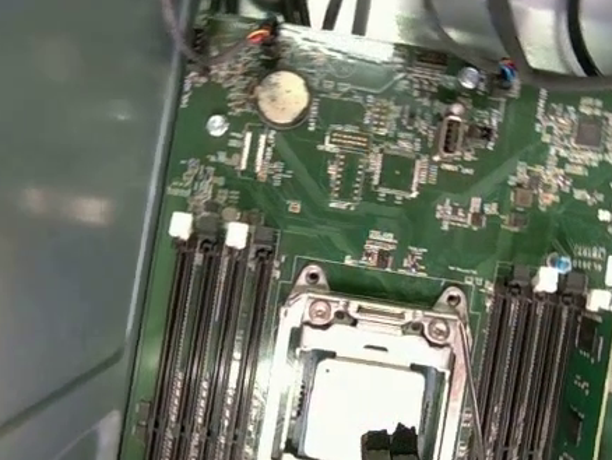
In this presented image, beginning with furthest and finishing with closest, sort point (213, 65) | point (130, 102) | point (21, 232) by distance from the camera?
point (213, 65) → point (130, 102) → point (21, 232)

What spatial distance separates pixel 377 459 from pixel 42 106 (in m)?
0.113

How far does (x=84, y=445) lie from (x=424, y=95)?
179 mm

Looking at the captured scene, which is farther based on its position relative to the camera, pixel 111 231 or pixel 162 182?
pixel 162 182

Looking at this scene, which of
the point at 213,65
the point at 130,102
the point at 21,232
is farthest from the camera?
the point at 213,65

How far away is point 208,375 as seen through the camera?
0.713ft

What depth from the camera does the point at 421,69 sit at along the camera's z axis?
0.215m

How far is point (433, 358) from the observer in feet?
0.685

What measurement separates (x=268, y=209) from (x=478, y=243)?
0.084 metres

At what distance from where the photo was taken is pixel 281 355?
217 mm

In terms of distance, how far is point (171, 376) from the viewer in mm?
216

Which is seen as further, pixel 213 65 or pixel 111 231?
pixel 213 65

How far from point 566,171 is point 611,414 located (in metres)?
0.099

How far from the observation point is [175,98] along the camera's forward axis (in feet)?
0.714

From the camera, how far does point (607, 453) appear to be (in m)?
0.214

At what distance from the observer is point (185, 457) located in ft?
0.715

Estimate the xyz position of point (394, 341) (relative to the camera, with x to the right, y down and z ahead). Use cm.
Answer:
(3.4, 4.2, 20.9)

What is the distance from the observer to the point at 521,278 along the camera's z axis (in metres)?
0.204

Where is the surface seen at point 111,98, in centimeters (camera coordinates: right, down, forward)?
(-5.7, -3.9, 16.6)

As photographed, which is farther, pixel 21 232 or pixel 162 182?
pixel 162 182

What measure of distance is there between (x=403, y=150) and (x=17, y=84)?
13.8cm

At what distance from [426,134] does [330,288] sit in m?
0.071

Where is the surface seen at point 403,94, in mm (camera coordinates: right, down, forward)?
(38, -53, 215)
